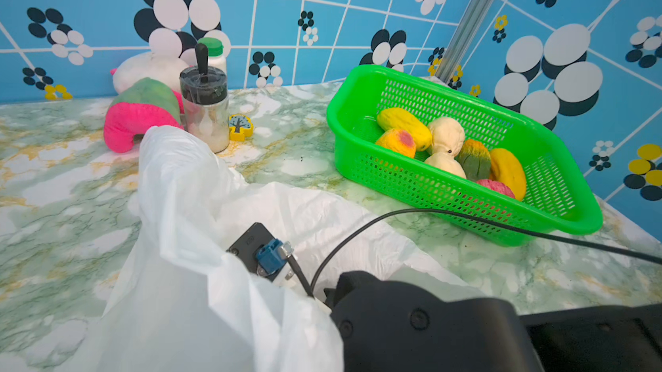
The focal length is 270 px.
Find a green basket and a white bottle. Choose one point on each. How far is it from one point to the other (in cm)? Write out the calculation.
Green basket: pixel (559, 204), depth ≈ 38.6 cm
White bottle: pixel (215, 56), depth ≈ 45.5 cm
Offset across the image ≈ 56.9 cm
Depth offset = 45.5 - 38.6 = 6.9 cm
Straight-line distance = sqrt(offset across the image^2 + depth offset^2) = sqrt(56.9^2 + 6.9^2) = 57.3 cm
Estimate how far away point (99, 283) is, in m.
0.279
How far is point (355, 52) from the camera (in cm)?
68.6
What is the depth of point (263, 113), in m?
0.535
